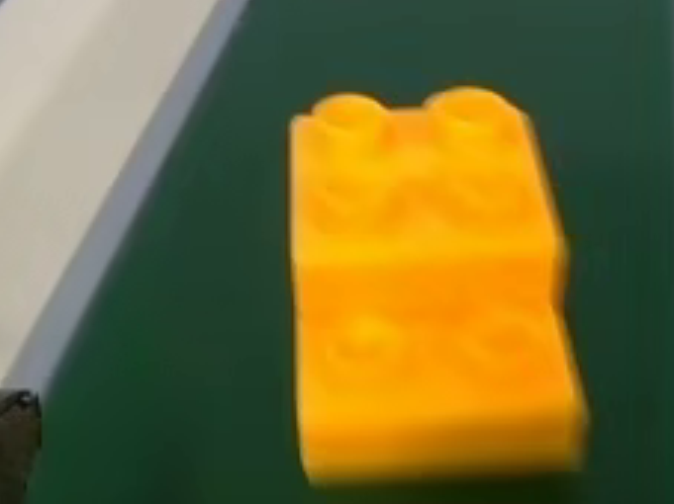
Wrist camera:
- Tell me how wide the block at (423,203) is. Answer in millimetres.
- Around 30 mm.
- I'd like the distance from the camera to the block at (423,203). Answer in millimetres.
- Around 140 mm.
